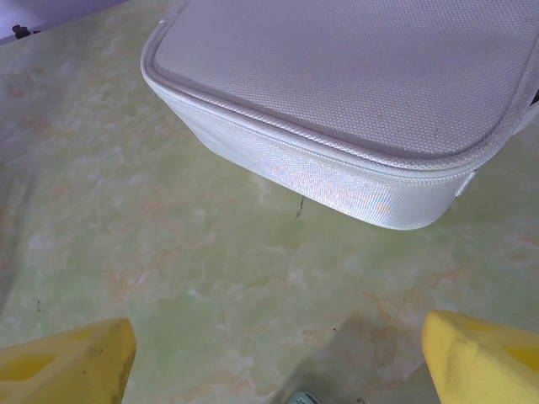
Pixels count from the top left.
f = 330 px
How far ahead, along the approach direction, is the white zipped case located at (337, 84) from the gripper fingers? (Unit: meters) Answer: 0.101 meters
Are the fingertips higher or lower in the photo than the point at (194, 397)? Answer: higher
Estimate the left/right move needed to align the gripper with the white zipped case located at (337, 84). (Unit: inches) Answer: right: 1.2 inches
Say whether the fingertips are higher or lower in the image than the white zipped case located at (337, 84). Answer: lower
